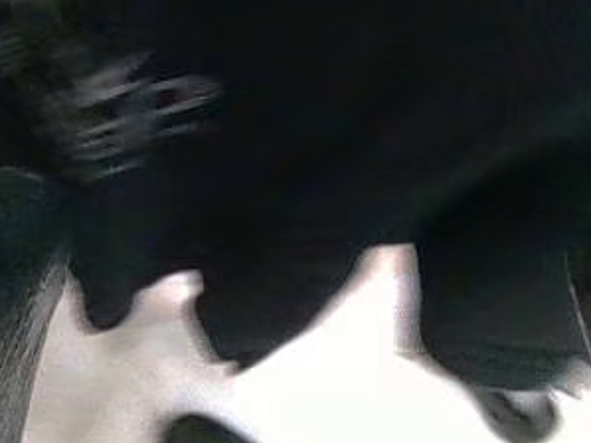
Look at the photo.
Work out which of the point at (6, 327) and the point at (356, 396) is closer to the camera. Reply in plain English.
Measured from the camera, the closer of the point at (6, 327) and the point at (356, 396) is the point at (6, 327).
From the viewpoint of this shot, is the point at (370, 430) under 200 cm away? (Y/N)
Y
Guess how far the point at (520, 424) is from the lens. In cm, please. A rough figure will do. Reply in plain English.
The z-distance from the camera to the point at (520, 424) is 77 cm.
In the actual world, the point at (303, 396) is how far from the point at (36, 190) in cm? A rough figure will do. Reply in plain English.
The estimated distance from the point at (36, 190) to the point at (303, 396) is 67 cm.
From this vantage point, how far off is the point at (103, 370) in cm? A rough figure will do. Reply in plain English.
The image puts the point at (103, 370) at a depth of 70 cm.
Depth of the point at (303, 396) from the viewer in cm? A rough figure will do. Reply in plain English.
The image puts the point at (303, 396) at a depth of 74 cm.
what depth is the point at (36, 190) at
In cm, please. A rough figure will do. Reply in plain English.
The camera sees the point at (36, 190) at a depth of 9 cm.
